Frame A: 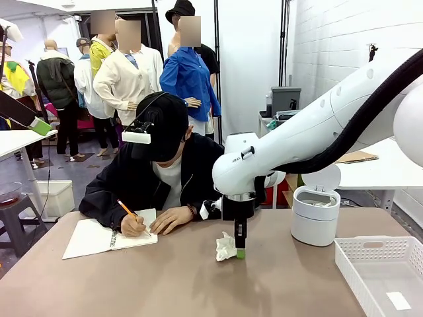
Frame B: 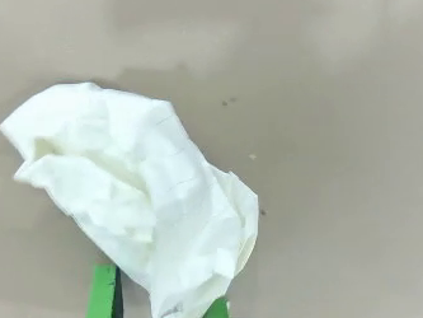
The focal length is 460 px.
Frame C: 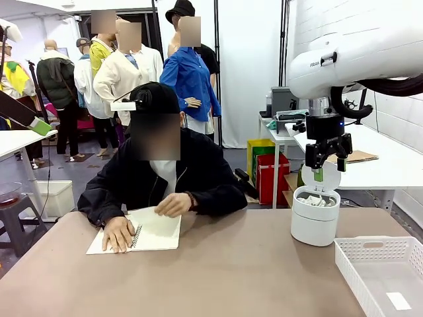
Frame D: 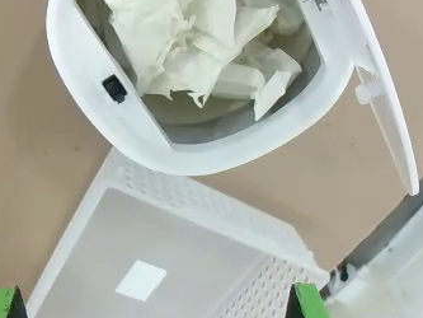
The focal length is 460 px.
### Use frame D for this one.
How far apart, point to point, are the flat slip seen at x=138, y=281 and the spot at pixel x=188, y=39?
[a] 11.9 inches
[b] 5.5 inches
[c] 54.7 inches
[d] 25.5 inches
[a]

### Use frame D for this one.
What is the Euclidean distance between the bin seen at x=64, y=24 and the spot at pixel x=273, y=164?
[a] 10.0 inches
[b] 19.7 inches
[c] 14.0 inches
[a]

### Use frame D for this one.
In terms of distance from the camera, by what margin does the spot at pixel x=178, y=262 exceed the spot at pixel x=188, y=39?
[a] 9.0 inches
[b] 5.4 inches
[a]

